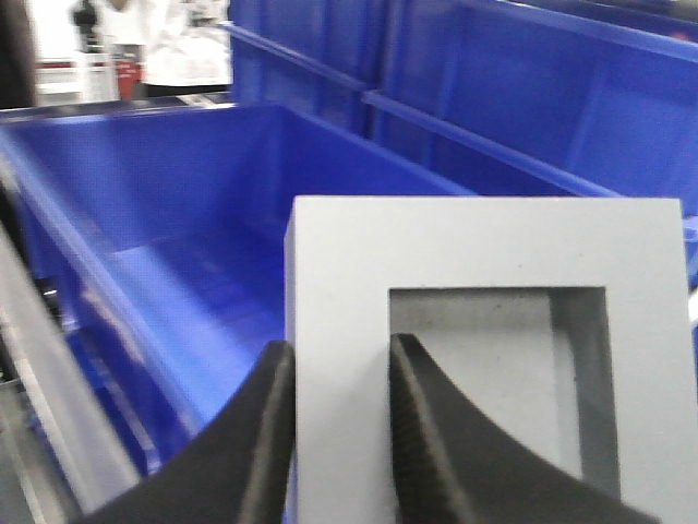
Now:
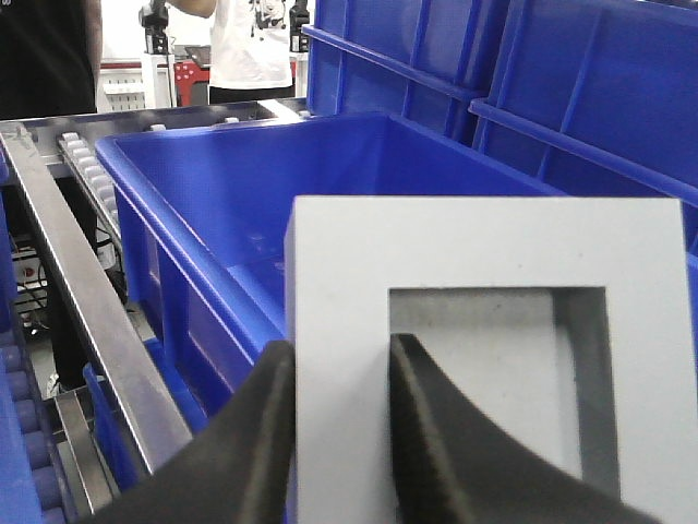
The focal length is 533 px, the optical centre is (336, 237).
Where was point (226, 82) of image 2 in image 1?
[159, 79]
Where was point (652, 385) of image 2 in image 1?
moved
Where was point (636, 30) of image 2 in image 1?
[493, 25]
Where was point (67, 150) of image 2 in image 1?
out of view
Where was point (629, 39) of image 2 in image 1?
[489, 34]
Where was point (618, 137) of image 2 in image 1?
[487, 121]
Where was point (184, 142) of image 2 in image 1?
[83, 130]
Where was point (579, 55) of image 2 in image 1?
[452, 49]
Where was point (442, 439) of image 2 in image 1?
on the gripper
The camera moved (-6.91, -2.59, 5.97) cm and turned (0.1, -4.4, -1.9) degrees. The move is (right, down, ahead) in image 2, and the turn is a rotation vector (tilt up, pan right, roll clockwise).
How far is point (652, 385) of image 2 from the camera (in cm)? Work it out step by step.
Same point in image 1: it moved, so can't triangulate
Estimated depth ≈ 11.8 cm
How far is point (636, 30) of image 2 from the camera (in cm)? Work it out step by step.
Same point in image 1: (493, 25)
Lens distortion: small
Without the rotation = (493, 25) rotated by (-0.1, 4.4, 1.9) degrees = (546, 27)
Parallax in x = 546 - 636 = -90 px
Pixels from centre = 546 - 336 = 210 px
Depth = (focal length * move right - pixels from centre * move ahead) / parallax = (533 * (-6.91) - 210 * 5.97) / (-90) = (-3683.03 - 1253.7) / (-90) = -4936.73 / (-90) = 54.9 cm
